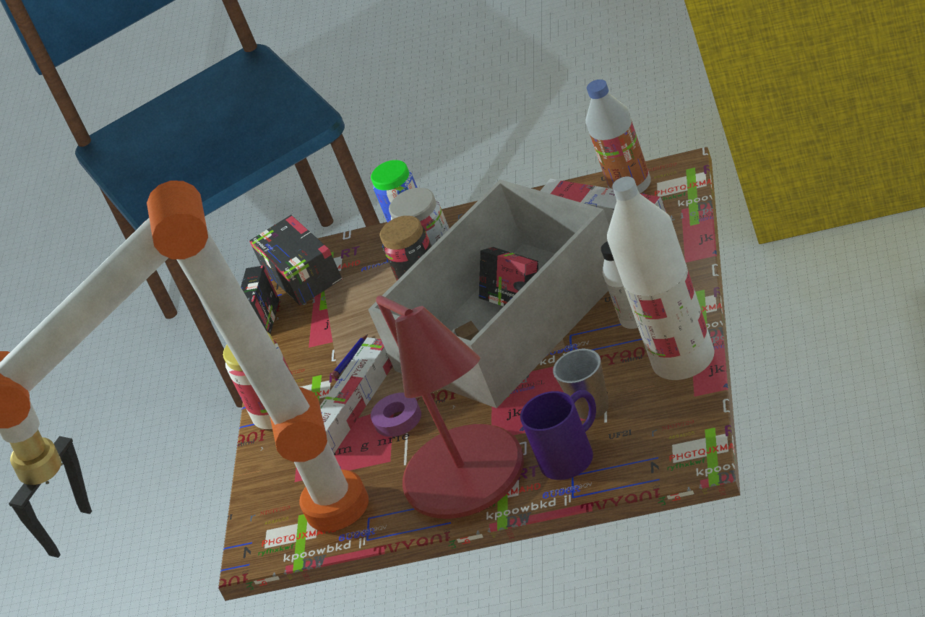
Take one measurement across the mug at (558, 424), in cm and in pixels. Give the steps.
Actual size ≈ 11.6 cm
Opposite edges: (558, 391), (558, 479)
Apparent size = 479 − 391 = 88 px
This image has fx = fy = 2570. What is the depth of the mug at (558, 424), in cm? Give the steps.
Depth = focal length × actual size / apparent size = 2570 × 11.6 / 88 = 338.8 cm
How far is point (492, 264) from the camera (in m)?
3.695
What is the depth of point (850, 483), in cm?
435.0
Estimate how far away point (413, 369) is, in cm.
317.2
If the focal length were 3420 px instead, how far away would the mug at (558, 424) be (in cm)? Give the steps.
Depth = focal length × actual size / apparent size = 3420 × 11.6 / 88 = 450.8 cm
